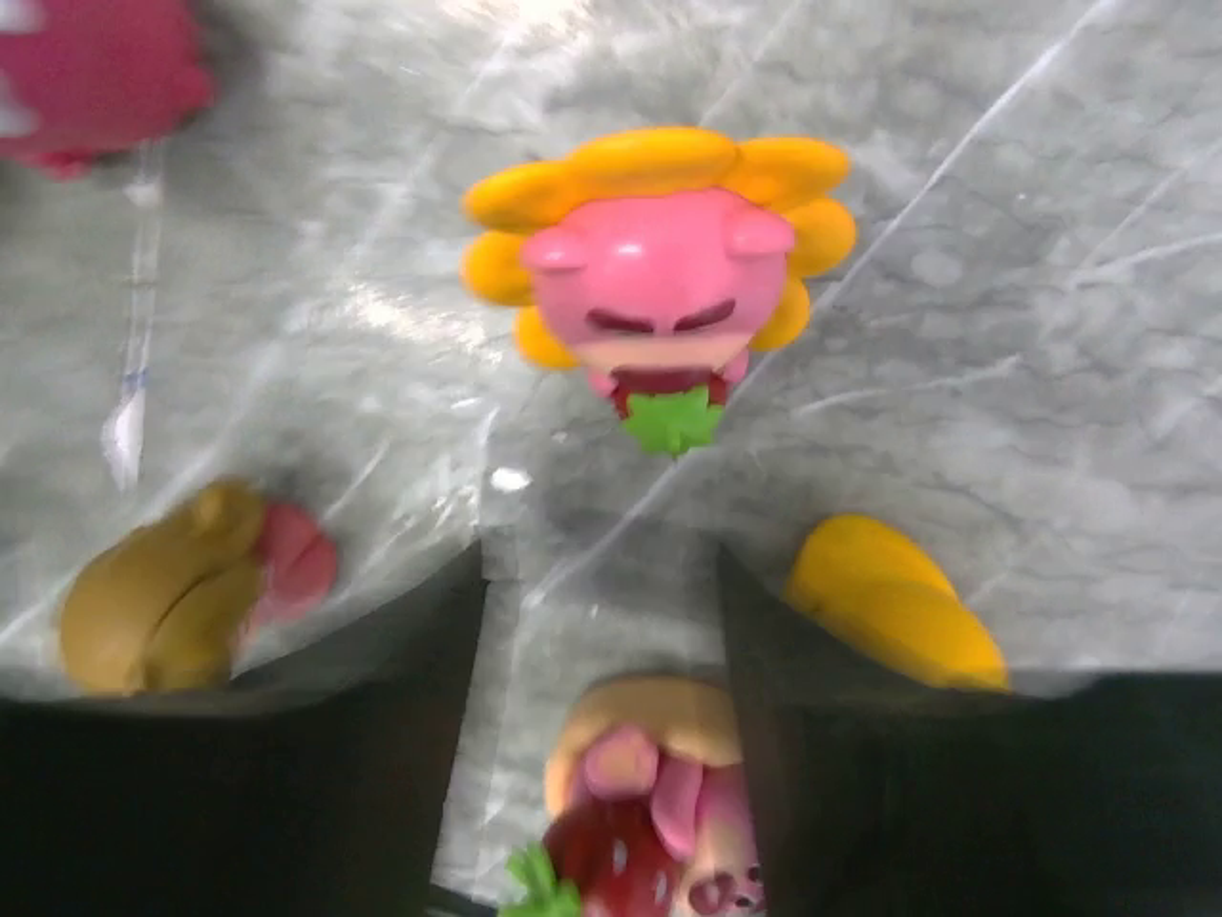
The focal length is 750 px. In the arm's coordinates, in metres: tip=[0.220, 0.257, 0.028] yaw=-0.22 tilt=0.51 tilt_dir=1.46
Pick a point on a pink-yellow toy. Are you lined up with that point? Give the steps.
Pink-yellow toy: pixel (652, 253)
Where the gripper would land: (608, 502)
Gap right in the image ~ 0.011 m
Gap up in the image ~ 0.061 m
Image right, in the arm's axes = (cos(yaw), sin(yaw)) = (cos(-0.22), sin(-0.22)) = (0.976, -0.218)
Image up, in the arm's axes = (-sin(yaw), cos(yaw)) = (0.218, 0.976)
Move = gap right * image right + gap up * image up = 0.011 * (0.976, -0.218) + 0.061 * (0.218, 0.976) = (0.024, 0.057) m
Target = tip + move = (0.220, 0.257) + (0.024, 0.057) = (0.244, 0.314) m
Distance to move = sqrt(0.024**2 + 0.057**2) = 0.062 m
Lined up (within 0.02 m)? 0.062 >= 0.02, so no
